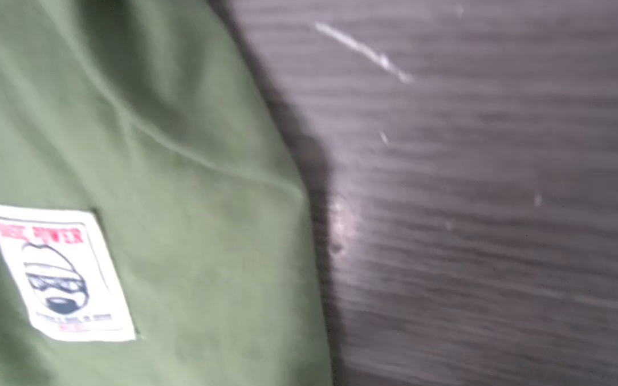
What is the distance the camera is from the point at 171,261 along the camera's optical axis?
9.1 cm

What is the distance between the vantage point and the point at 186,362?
10.1 centimetres

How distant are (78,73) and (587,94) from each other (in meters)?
0.090

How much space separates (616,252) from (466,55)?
43 millimetres

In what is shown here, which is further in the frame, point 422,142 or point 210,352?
point 210,352

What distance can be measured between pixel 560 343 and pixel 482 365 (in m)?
0.017

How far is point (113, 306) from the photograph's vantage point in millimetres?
104

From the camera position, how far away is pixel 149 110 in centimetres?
7.5

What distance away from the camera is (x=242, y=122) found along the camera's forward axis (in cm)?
7.7

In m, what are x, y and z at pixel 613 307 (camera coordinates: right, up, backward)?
(0.059, -0.021, -0.066)

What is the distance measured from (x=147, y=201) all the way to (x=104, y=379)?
0.217 feet

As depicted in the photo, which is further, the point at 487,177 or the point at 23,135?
the point at 23,135

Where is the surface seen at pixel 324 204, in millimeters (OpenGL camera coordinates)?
(4, -3, -84)

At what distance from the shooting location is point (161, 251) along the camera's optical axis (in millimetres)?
91

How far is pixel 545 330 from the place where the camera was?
2.87 inches

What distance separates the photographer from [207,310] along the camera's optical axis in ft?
0.305

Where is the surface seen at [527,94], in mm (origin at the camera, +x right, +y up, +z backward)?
(37, 15, -62)

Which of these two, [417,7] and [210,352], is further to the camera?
[210,352]

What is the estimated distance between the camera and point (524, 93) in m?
0.062

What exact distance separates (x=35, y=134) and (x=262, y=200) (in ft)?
0.165
